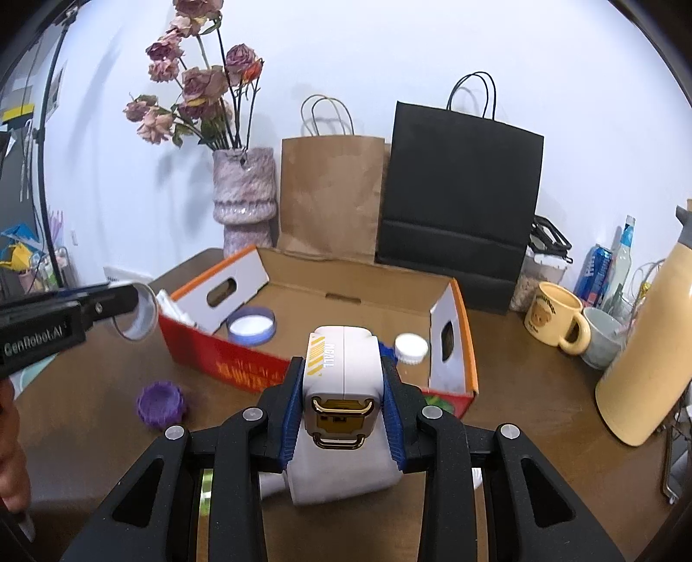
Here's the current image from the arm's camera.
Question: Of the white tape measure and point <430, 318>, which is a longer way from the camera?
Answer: Point <430, 318> is farther.

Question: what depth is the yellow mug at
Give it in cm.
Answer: About 31.8 centimetres.

